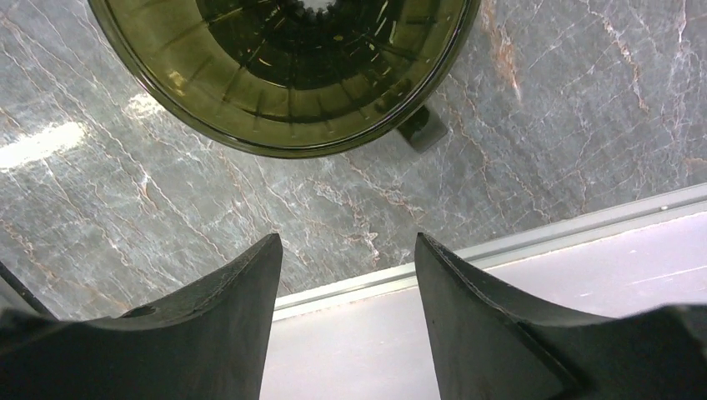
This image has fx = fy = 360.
The spot at [670, 347] and the spot at [376, 311]: how much farther off is the second one? [centimeters] A rough figure will do. Leave out the unit. Answer: 22
What's the 3D distance the spot at [518, 167] to the spot at [376, 311]? [centimeters] A rough figure will do. Leave out the unit. Answer: 14
Depth reading at the spot at [518, 167]? [centimeters] A rough figure will do. Leave out the unit. Answer: 21
I'm checking: the spot at [183, 375] further than 8cm from the camera? Answer: no
distance from the spot at [183, 375] to the spot at [629, 205]? [centimeters] A rough figure will do. Leave out the unit. Answer: 26
Range to the spot at [687, 149]? [centimeters] A rough figure will do. Leave out the unit. Answer: 20
